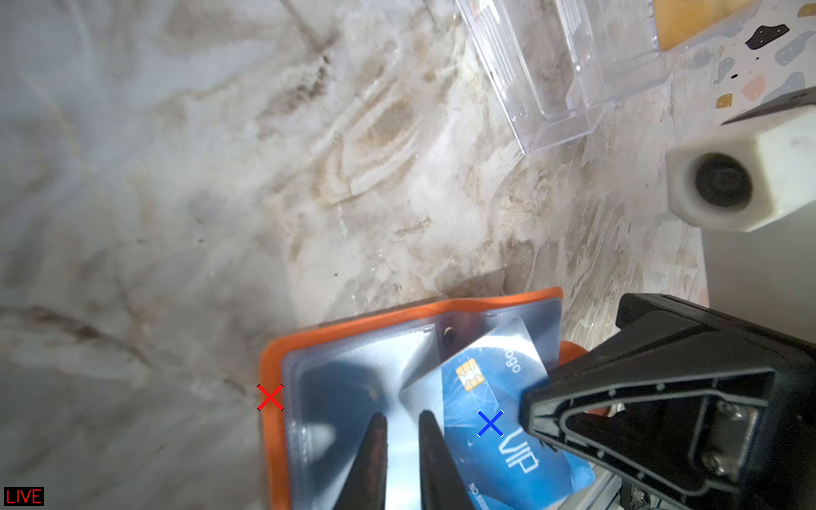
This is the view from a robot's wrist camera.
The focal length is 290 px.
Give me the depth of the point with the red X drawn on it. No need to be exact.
approximately 0.09 m

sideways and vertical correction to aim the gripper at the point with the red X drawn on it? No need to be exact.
0.04 m to the left; 0.02 m up

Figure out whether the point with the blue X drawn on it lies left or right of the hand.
right

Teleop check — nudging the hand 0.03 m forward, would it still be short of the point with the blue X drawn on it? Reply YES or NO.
NO

